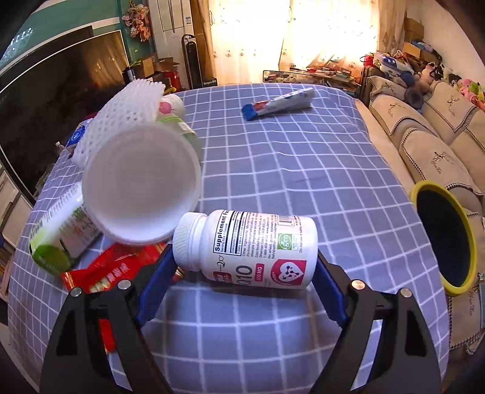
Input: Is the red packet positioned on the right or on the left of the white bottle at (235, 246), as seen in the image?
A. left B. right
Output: A.
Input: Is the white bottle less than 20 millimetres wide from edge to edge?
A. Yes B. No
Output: B.
